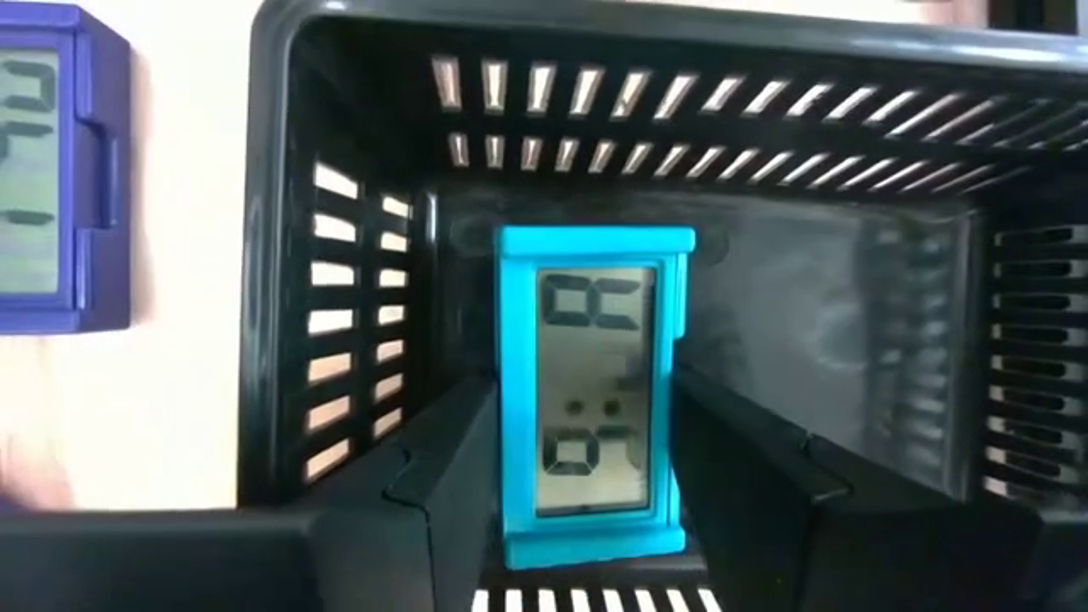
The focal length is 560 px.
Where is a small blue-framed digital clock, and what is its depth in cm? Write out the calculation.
Pixel: (568, 390)
Edges: (502, 397), (668, 397)
Size in pixels = 668 - 502 = 166 px
Real size ~ 3.0 cm
Depth = focal length * real size / size in pixels = 560 * 3.0 / 166 = 10.1 cm
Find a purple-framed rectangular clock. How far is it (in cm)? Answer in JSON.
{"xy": [65, 65], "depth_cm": 10.5}
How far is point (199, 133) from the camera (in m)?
0.118
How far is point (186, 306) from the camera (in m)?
0.119
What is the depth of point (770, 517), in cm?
6.7
